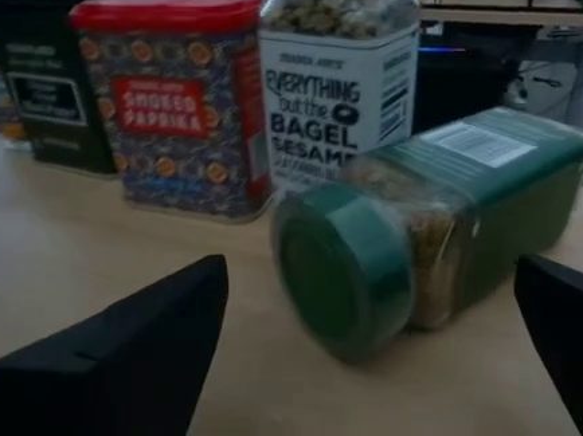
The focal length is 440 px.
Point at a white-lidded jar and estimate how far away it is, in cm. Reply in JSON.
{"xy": [339, 74], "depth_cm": 12.8}
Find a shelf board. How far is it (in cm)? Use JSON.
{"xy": [30, 262], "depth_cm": 15.8}
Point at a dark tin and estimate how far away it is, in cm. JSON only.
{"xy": [43, 74], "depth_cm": 19.4}
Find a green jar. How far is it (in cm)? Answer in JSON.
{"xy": [434, 222], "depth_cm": 10.9}
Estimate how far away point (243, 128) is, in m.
0.159
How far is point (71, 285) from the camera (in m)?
0.147
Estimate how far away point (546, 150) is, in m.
0.135
